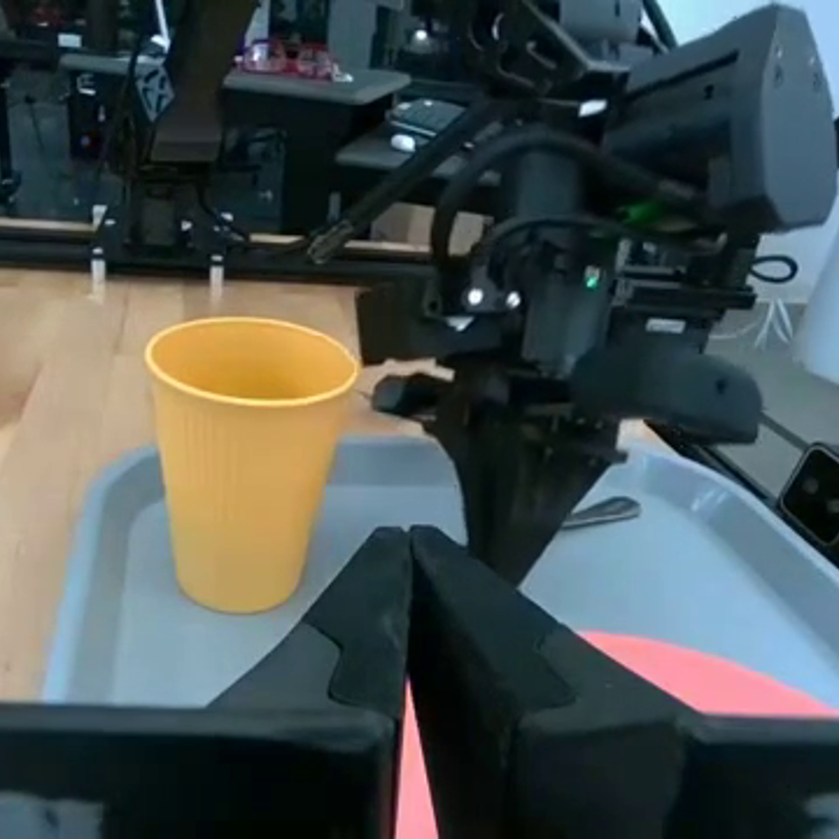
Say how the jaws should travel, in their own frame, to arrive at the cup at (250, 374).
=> 0.047 m left / 0.034 m down / 0.217 m forward
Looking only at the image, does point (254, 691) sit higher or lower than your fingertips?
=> lower
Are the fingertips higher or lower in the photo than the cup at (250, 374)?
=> lower
